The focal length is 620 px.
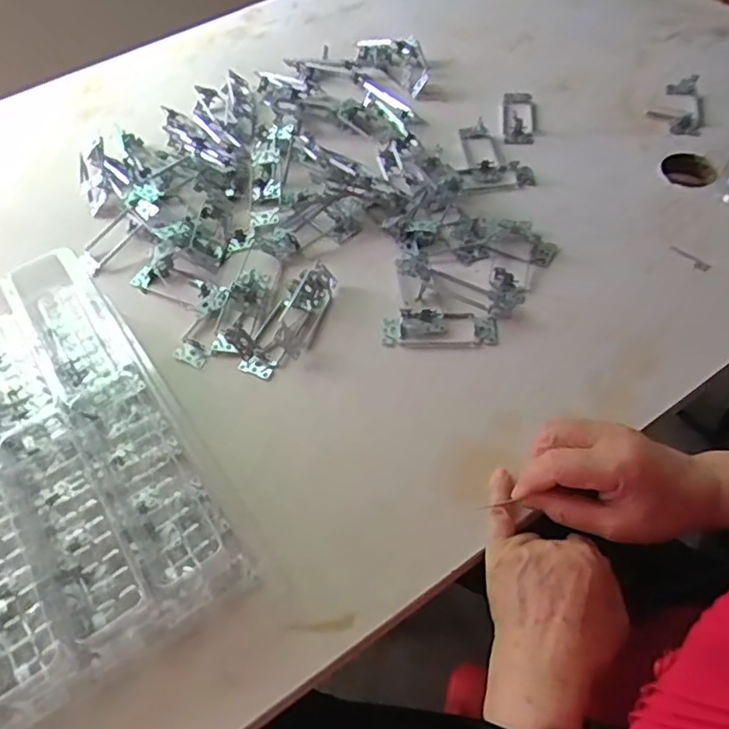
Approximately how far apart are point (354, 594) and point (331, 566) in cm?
3.0

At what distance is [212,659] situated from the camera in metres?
0.424

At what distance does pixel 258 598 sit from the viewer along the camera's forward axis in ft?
1.443

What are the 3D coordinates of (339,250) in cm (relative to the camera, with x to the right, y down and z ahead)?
(-2.6, -11.8, 64.0)

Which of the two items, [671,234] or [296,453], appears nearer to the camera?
[296,453]

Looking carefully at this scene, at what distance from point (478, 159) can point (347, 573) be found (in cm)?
50.4

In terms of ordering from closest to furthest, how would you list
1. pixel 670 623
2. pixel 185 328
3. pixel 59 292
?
pixel 670 623 < pixel 59 292 < pixel 185 328

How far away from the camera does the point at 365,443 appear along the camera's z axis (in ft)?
1.741

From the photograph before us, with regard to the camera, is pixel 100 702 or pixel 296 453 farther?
pixel 296 453

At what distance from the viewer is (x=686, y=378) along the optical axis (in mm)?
524

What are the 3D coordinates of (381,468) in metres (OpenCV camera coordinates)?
(0.015, 0.087, 0.517)

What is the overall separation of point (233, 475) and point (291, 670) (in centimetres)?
15.7

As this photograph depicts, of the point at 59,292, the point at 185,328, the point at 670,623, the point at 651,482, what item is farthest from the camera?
the point at 185,328

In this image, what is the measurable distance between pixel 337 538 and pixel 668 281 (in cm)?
38.7

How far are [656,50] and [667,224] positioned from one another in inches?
12.46

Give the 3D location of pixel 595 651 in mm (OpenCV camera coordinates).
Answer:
(146, 181, 389)

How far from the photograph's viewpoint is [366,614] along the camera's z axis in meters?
0.435

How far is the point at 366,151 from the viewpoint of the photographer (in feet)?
2.387

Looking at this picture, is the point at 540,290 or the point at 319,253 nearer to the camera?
the point at 540,290

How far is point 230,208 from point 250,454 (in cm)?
29.9

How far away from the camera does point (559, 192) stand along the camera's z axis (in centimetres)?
67.1

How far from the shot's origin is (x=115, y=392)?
0.481 m

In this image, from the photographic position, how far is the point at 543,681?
37.7 cm
